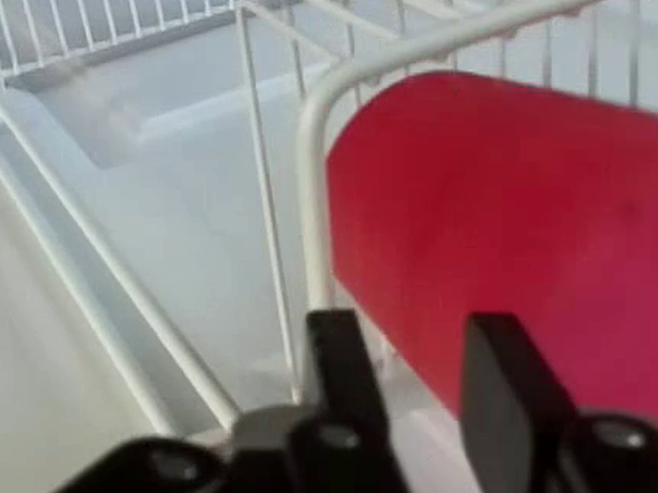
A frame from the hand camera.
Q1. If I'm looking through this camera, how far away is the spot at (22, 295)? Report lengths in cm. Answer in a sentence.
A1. The camera's distance to the spot at (22, 295) comes out to 41.4cm.

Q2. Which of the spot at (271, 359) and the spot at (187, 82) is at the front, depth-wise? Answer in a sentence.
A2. For the spot at (271, 359) versus the spot at (187, 82), closer to the camera is the spot at (271, 359).

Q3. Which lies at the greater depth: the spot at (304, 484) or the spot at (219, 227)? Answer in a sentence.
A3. In this photo, of the spot at (304, 484) and the spot at (219, 227), the more distant one is the spot at (219, 227).

